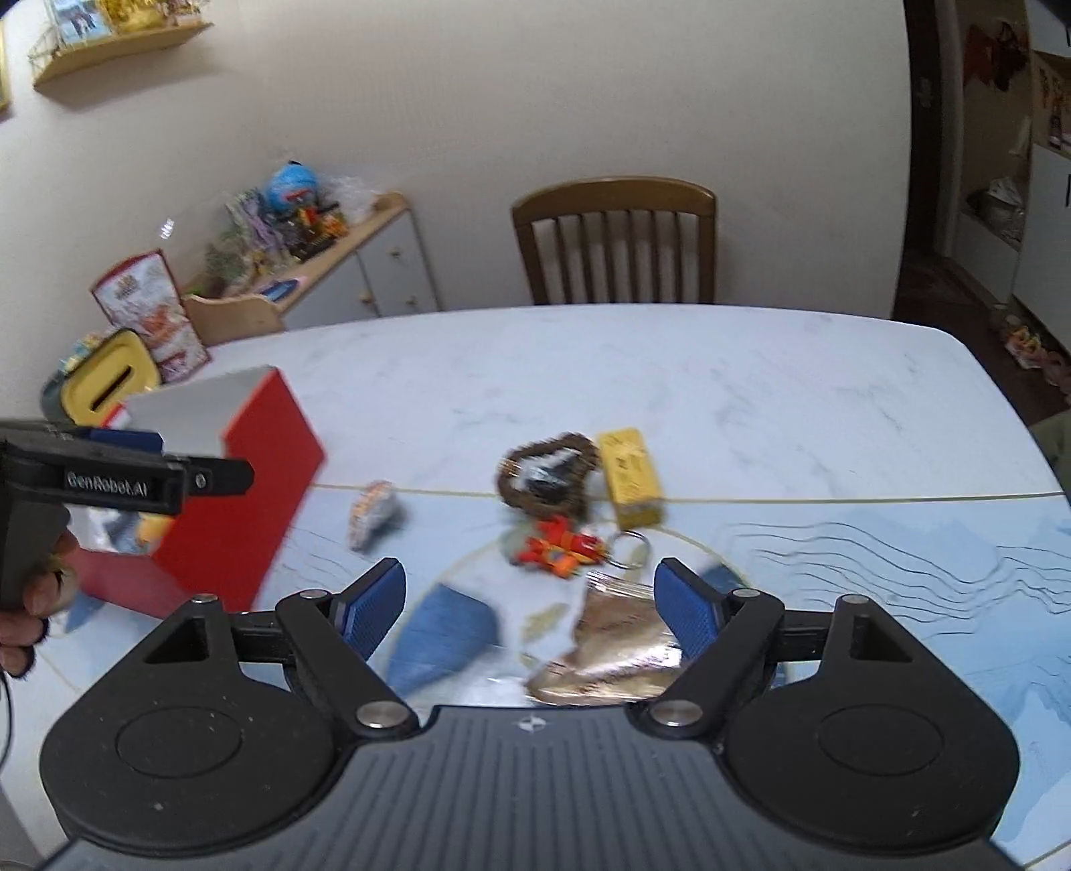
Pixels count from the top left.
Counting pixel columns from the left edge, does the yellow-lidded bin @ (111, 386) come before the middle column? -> yes
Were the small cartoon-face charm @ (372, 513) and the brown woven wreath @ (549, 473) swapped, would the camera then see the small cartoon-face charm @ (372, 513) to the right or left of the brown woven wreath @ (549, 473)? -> right
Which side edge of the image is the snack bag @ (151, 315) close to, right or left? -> left
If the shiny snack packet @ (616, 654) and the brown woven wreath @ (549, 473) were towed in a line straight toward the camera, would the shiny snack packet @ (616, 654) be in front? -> yes
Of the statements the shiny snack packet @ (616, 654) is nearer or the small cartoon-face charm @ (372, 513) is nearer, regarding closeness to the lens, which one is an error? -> the small cartoon-face charm is nearer
